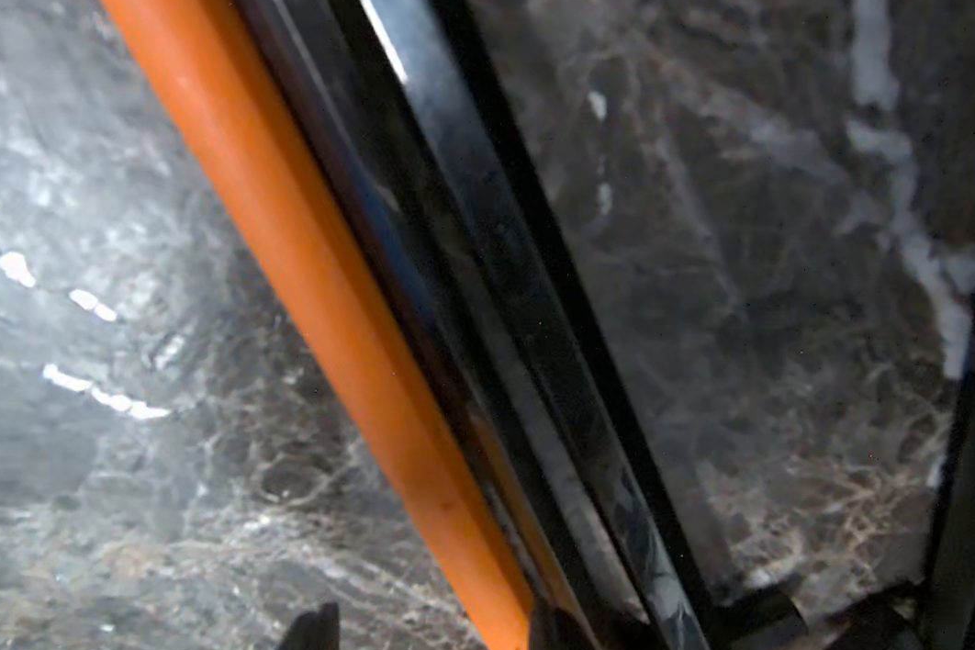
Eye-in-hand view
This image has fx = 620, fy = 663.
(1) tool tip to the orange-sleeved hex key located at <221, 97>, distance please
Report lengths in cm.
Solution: 7.8 centimeters
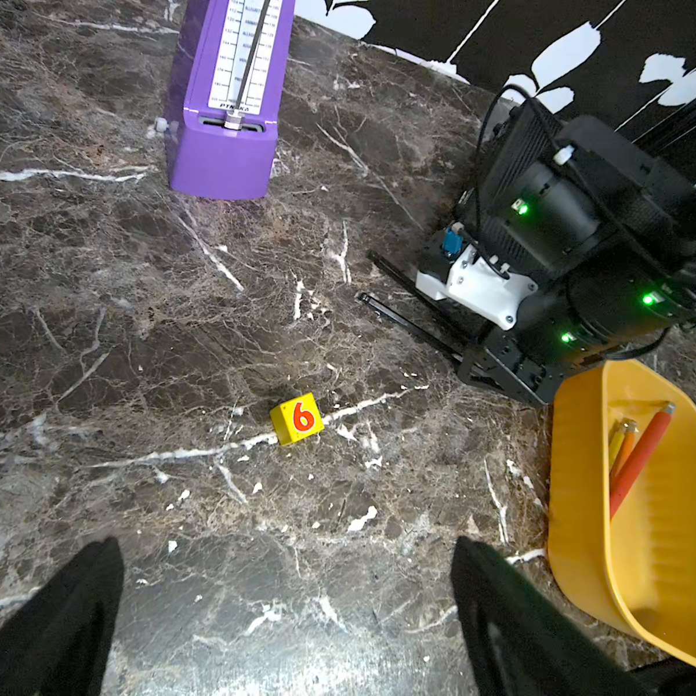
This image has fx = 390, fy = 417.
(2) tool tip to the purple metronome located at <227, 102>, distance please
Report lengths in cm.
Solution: 30.5 centimeters
